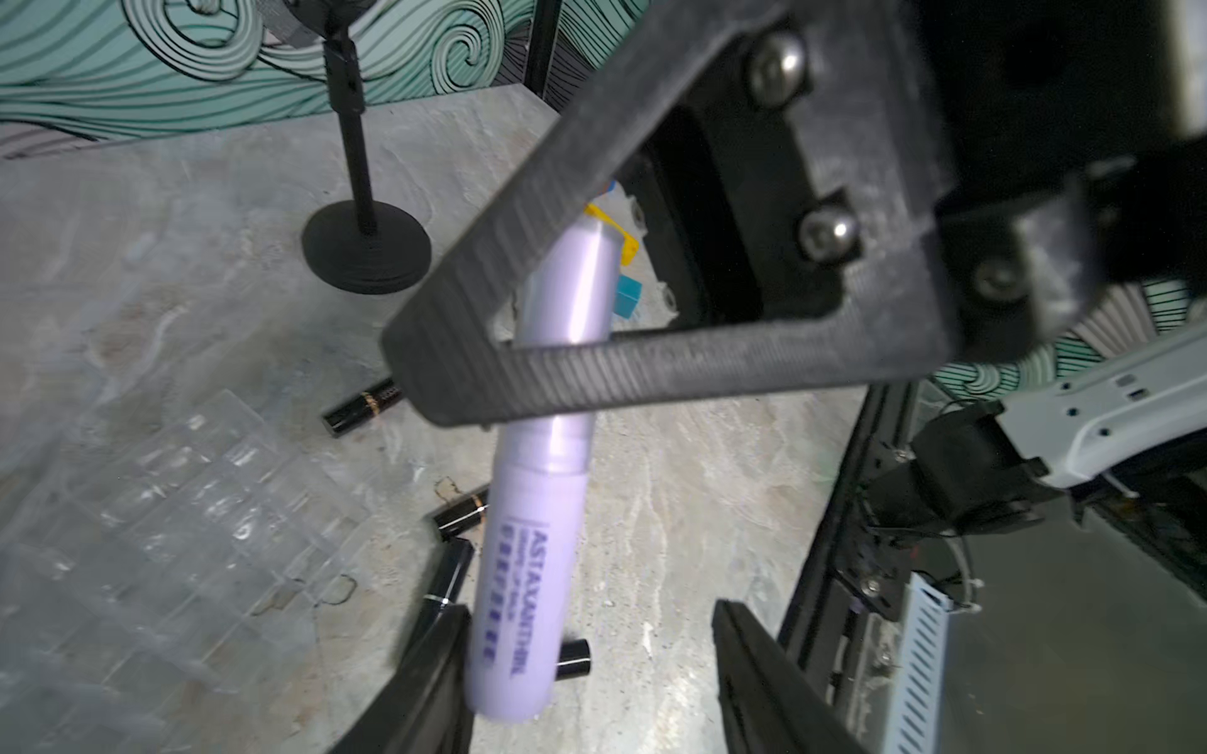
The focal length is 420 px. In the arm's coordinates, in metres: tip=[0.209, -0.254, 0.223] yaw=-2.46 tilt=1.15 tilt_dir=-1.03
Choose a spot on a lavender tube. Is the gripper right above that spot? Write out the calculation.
Lavender tube: pixel (522, 587)
Spot straight below the gripper: (492, 697)
Offset right in the picture ≈ -0.021 m (as if seen from straight overhead; perspective puts the point's pixel right of the landing spot)
Offset up in the picture ≈ 0.000 m
Picture right, in the arm's axes = (cos(yaw), sin(yaw)) = (cos(-2.46), sin(-2.46)) = (-0.777, -0.630)
Picture up, in the arm's axes = (-sin(yaw), cos(yaw)) = (0.630, -0.777)
Move = offset right × picture right + offset up × picture up = -0.021 × (-0.777, -0.630) + 0.000 × (0.630, -0.777) = (0.016, 0.013) m
Target = tip + move = (0.209, -0.254) + (0.016, 0.013) = (0.225, -0.241) m
Length of the move = √(0.016² + 0.013²) = 0.021 m
Lined up (within 0.02 m)? 0.021 ≥ 0.02, so no
